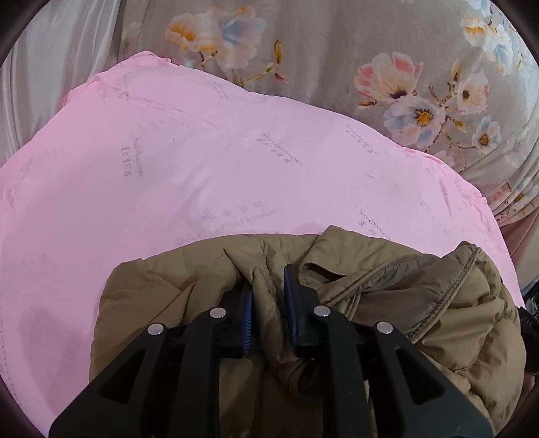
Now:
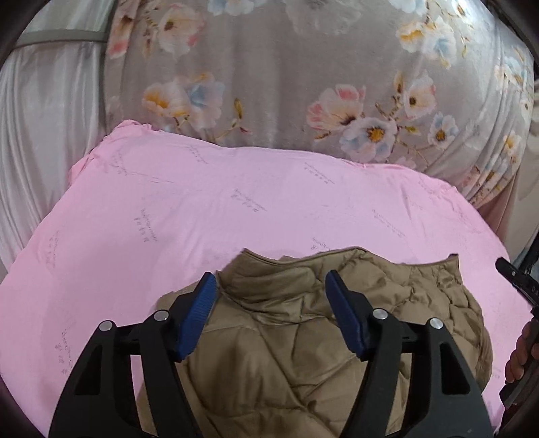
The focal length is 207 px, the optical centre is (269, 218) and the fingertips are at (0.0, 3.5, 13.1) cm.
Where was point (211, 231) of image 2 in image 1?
[225, 174]
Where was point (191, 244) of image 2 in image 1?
[192, 187]
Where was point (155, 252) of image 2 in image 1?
[138, 191]
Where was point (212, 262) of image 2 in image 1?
[219, 218]
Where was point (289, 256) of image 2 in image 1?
[337, 226]
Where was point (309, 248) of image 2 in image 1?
[357, 222]
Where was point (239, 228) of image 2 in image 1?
[264, 178]
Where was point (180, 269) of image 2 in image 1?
[170, 218]
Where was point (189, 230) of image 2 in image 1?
[193, 170]
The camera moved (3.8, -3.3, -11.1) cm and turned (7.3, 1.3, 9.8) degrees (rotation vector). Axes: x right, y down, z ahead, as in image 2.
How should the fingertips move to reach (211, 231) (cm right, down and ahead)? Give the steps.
In image 1: (225, 174)
Lens distortion: small
With the camera's turn undone = (225, 174) rotated by (-7.3, -1.3, -9.8) degrees = (216, 209)
Disparity in y = 209 - 231 = -22 px
Pixels from centre = 209 - 218 = -9 px
Depth = (focal length * move down - pixels from centre * move ahead) / disparity = (207 * (-3.3) - (-9) * (-11.1)) / (-22) = (-683.1 - 99.9) / (-22) = -783 / (-22) = 35.6 cm
Right of the camera ≈ -10.3 cm
Down from the camera ≈ 2.3 cm
Offset = (right, down, depth) - fingertips = (-10.3, 2.3, 35.6) - (0.0, 3.5, 13.1) = (-10.3, -1.2, 22.5) cm
Between the fingers? no
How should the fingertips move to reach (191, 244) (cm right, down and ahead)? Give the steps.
In image 1: (192, 187)
Lens distortion: too large to triangulate
Estimated depth ≈ 32.2 cm
Right of the camera ≈ -12.9 cm
Down from the camera ≈ 4.3 cm
Offset = (right, down, depth) - fingertips = (-12.9, 4.3, 32.2) - (0.0, 3.5, 13.1) = (-12.9, 0.8, 19.1) cm
Between the fingers? no
